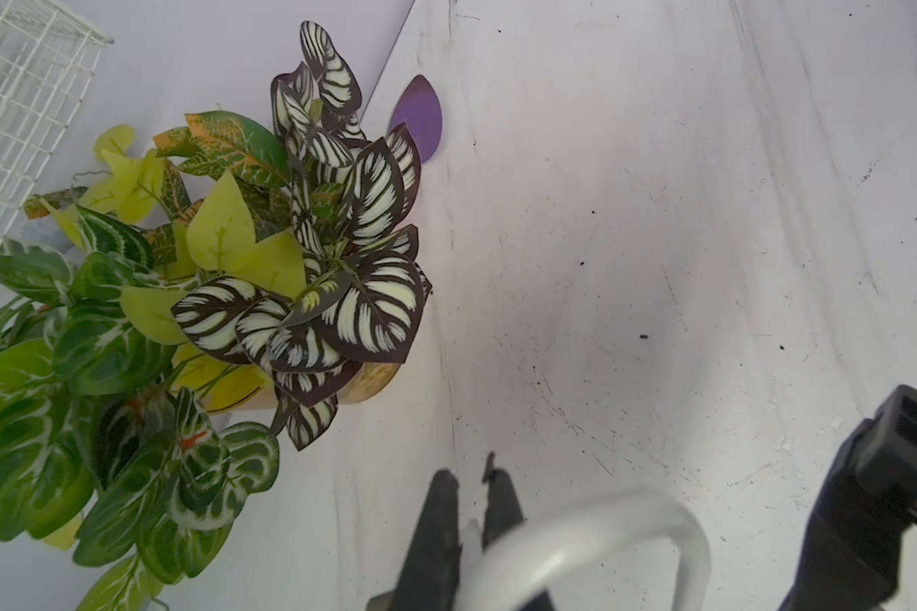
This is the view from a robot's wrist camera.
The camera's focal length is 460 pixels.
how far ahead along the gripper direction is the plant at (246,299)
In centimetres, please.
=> 13.2
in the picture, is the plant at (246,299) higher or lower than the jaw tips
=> higher
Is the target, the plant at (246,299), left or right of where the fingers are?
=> left
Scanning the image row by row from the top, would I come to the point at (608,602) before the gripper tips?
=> no
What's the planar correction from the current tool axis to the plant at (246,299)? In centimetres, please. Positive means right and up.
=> -11.7, -4.3
